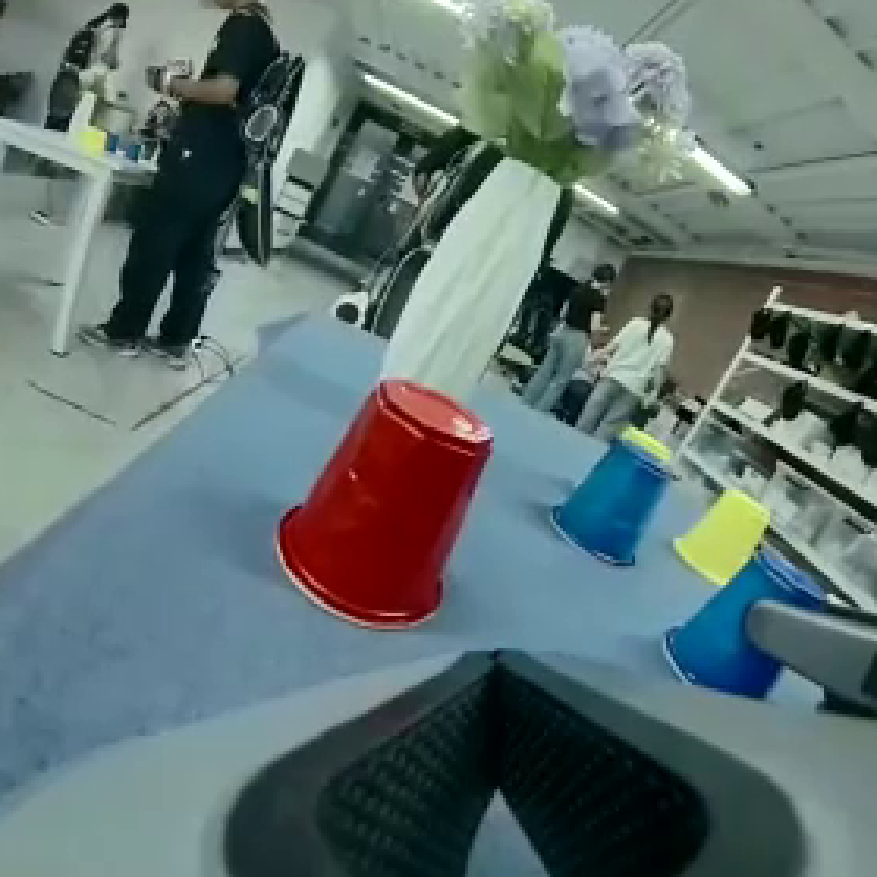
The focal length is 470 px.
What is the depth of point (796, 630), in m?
0.182
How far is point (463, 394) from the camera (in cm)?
34.0
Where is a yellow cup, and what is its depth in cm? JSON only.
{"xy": [715, 548], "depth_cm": 40.5}
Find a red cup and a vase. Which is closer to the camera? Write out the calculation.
Red cup: pixel (366, 542), depth: about 16.3 cm
Vase: pixel (451, 331), depth: about 30.9 cm
Depths: 16.3 < 30.9
Closer: red cup
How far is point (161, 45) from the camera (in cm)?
334.0
